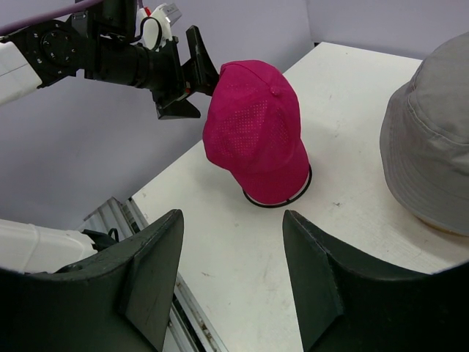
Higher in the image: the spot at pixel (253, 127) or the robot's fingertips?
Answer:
the spot at pixel (253, 127)
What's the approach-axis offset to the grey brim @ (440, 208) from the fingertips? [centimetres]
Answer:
about 10.8 cm
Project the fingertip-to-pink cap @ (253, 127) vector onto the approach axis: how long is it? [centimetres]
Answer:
about 23.3 cm
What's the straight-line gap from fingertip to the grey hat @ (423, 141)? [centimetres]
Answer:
about 26.6 cm
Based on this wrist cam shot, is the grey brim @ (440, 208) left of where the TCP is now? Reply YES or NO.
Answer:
NO
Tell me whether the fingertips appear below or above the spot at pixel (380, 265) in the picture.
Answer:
above
